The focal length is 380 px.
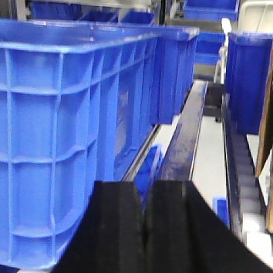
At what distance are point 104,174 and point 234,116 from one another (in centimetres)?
35.5

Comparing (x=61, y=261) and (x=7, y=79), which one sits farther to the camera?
(x=7, y=79)

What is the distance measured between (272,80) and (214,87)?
70.6cm

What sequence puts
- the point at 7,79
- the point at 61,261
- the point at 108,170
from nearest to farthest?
1. the point at 61,261
2. the point at 7,79
3. the point at 108,170

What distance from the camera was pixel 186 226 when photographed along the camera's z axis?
9.5 cm

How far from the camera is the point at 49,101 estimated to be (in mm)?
254

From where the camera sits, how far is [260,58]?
0.604 meters

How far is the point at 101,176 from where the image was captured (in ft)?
1.260

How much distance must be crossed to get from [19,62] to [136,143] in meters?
0.304

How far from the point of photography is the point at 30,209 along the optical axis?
0.931 ft

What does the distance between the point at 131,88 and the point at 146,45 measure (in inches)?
2.86

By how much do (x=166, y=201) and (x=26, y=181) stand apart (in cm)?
19.3

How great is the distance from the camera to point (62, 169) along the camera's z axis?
28.5cm

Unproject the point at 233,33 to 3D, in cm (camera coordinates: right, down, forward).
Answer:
(17.7, -18.9, 68.8)

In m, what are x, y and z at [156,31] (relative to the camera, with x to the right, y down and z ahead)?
(0.034, -0.173, 0.618)

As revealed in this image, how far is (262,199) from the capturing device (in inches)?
17.16

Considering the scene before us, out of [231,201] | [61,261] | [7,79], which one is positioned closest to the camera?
[61,261]

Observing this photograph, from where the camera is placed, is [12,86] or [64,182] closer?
[12,86]

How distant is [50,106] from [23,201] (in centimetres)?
7.6

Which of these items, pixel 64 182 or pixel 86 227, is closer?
pixel 86 227

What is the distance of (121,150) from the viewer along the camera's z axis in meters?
0.471

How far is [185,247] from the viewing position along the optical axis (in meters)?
0.087

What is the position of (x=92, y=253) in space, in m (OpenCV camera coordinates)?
(-0.009, 0.025, 0.084)
